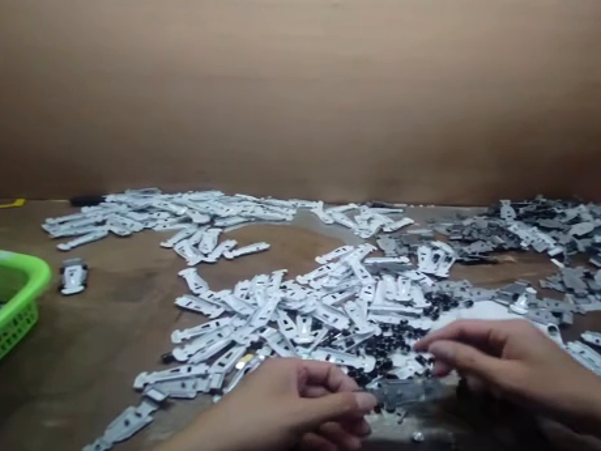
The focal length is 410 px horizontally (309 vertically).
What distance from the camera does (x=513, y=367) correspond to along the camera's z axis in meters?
0.269

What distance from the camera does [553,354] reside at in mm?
268

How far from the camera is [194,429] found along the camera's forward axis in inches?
10.43

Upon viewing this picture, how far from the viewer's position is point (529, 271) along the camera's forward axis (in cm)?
49.9

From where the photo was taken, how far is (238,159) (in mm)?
654

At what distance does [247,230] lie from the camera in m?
0.631

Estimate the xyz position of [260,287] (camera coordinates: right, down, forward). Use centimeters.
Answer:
(-4.2, 9.4, 49.7)

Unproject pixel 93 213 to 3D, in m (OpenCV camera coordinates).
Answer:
(-0.304, -0.027, 0.682)

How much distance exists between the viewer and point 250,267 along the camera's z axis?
548 millimetres

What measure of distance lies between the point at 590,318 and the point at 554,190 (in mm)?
328

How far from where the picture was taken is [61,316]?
492 millimetres

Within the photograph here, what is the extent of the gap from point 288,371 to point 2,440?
237 mm

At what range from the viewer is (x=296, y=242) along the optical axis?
0.595m

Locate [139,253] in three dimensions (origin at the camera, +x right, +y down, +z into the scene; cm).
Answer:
(-20.6, 4.7, 58.7)
